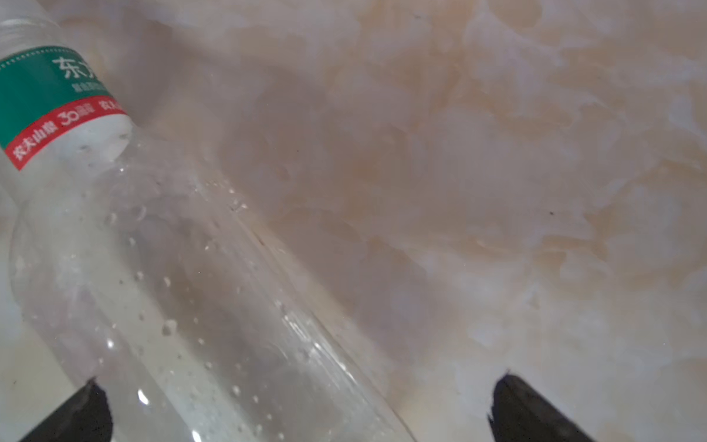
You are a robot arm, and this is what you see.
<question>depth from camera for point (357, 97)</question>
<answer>About 16 cm.</answer>
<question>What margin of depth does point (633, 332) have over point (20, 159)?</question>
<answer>About 9 cm.</answer>
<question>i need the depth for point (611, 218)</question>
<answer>About 19 cm.</answer>
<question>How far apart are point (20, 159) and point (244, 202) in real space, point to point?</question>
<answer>About 8 cm.</answer>
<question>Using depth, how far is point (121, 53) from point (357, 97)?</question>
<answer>About 10 cm.</answer>
